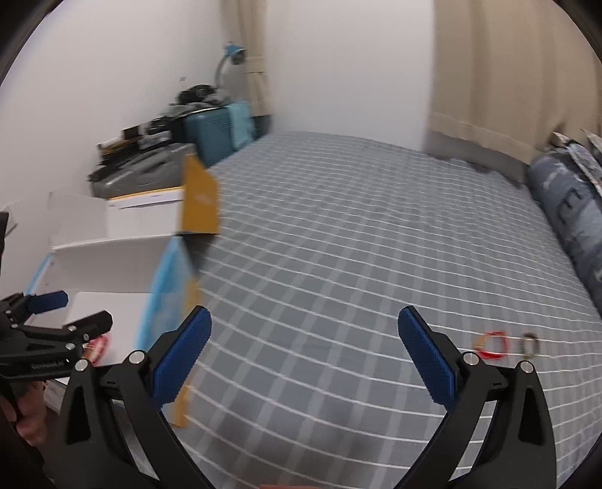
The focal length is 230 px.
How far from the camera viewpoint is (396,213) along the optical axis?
606 millimetres

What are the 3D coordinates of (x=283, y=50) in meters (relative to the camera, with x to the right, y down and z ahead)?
(-0.123, -1.023, 0.889)

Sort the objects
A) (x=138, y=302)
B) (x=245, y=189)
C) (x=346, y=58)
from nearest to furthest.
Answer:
(x=138, y=302) < (x=245, y=189) < (x=346, y=58)

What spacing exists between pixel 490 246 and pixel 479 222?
122 mm

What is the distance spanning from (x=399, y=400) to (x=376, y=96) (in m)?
1.141

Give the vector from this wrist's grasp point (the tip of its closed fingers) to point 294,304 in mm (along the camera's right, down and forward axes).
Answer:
(-20, 55, 220)

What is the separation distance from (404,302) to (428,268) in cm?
12.2

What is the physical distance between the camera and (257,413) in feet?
0.697

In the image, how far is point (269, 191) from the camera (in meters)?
0.700

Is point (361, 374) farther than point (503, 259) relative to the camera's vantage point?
No

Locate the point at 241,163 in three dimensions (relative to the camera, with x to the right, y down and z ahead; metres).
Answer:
(-0.269, -0.336, 0.882)

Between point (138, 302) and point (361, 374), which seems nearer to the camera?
point (361, 374)

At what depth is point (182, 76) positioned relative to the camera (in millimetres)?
808

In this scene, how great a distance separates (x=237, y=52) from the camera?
83.6 centimetres

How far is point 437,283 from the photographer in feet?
1.270

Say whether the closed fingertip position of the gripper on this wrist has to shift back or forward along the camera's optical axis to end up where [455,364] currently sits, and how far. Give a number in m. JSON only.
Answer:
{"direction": "back", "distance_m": 0.068}

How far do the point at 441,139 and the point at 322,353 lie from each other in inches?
42.45

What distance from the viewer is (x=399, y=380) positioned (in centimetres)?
24.4

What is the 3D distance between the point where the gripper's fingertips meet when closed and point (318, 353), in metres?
0.186

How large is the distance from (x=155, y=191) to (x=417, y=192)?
2.606ft

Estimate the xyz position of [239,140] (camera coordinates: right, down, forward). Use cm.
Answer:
(-33.4, -52.0, 103.1)

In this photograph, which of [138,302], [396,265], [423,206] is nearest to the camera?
[138,302]

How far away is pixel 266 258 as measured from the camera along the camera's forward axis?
44.0cm

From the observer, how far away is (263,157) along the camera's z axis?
0.929 m

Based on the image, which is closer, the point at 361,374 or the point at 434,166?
the point at 361,374

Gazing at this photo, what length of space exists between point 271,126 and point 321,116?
1.013ft

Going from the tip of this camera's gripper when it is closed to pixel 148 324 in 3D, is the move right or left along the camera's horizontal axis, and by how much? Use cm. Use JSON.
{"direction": "left", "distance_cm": 15.6}
